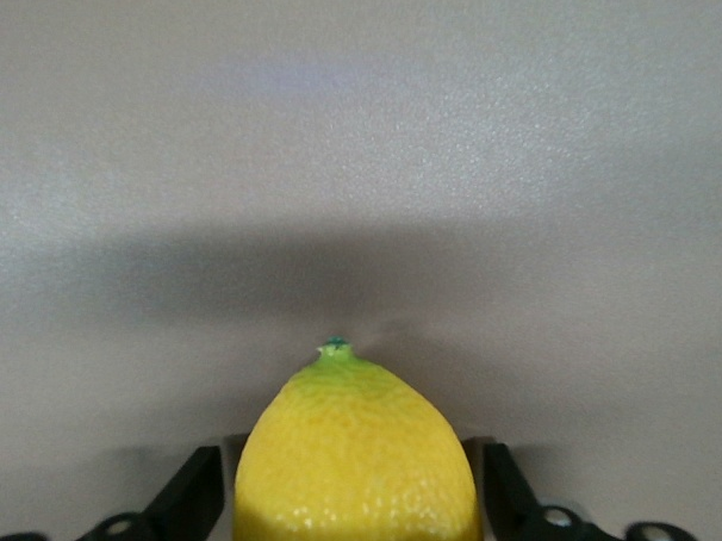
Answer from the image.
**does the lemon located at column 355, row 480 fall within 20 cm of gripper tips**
Yes

